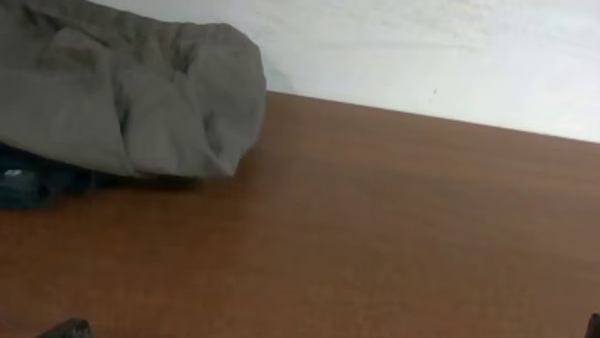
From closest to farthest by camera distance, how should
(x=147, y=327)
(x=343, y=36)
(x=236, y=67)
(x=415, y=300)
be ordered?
(x=147, y=327), (x=415, y=300), (x=236, y=67), (x=343, y=36)

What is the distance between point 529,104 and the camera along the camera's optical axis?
0.608 metres

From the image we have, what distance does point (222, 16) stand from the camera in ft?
1.922

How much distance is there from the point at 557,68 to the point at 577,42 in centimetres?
3.7

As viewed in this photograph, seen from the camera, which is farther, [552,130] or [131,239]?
[552,130]

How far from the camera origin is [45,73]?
38.5 cm

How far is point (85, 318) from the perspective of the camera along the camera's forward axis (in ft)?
0.998

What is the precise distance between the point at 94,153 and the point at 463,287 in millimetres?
282

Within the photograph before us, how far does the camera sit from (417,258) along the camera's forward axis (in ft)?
1.264

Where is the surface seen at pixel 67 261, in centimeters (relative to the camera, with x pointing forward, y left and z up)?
(34.1, 15.1, -6.0)

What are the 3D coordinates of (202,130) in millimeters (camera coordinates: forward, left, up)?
(399, 74, 30)

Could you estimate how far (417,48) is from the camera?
585 millimetres

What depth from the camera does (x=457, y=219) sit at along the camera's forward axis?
0.438 meters

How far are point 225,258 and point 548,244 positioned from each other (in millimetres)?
277

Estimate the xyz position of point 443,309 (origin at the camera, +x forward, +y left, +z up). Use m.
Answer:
(0.341, -0.100, -0.098)

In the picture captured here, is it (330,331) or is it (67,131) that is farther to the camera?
(67,131)

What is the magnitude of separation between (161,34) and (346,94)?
0.225 meters

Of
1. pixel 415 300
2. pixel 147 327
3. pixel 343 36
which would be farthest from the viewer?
pixel 343 36

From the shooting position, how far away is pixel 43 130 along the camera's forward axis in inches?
14.03

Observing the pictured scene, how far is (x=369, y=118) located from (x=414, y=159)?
97 mm

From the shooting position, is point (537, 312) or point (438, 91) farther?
point (438, 91)

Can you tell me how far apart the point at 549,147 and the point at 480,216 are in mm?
219

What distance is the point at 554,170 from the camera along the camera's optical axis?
54.2 cm
